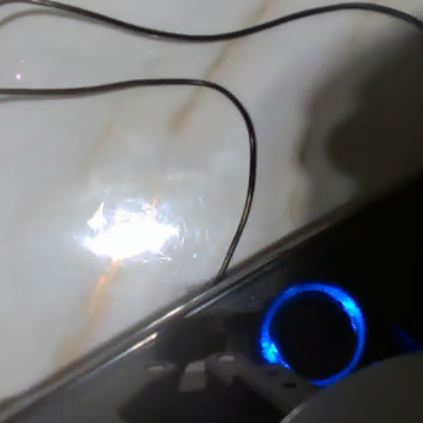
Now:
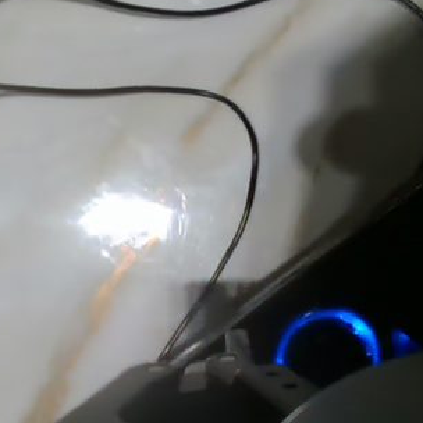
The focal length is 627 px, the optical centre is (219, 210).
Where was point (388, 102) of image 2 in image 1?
[372, 78]
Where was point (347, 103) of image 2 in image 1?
[331, 82]
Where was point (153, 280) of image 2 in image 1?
[151, 269]
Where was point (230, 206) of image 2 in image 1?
[222, 191]
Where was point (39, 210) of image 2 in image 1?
[34, 208]
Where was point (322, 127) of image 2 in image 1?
[308, 107]
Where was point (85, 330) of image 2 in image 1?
[87, 323]
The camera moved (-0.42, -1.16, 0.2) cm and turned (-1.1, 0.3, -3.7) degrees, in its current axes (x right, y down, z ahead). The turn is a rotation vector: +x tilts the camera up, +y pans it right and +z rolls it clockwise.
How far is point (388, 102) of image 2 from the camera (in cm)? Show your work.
Same point in image 1: (372, 78)
Lens distortion: small
With the camera's turn undone = (372, 78) rotated by (1.1, -0.3, 3.7) degrees = (378, 76)
Disparity in y = 76 − 102 = -26 px
Pixels from centre = 76 − 210 = -134 px
Depth = (focal length × move down − pixels from centre × move ahead) / disparity = (627 × (-1.16) − (-134) × 0.2) / (-26) = (-727.32 − (-26.8)) / (-26) = -700.52 / (-26) = 26.9 cm
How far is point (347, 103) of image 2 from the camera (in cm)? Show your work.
Same point in image 1: (331, 82)
Lens distortion: small
With the camera's turn undone = (331, 82) rotated by (1.1, -0.3, 3.7) degrees = (336, 77)
Disparity in y = 77 − 103 = -26 px
Pixels from centre = 77 − 210 = -133 px
Depth = (focal length × move down − pixels from centre × move ahead) / disparity = (627 × (-1.16) − (-133) × 0.2) / (-26) = (-727.32 − (-26.6)) / (-26) = -700.72 / (-26) = 27.0 cm
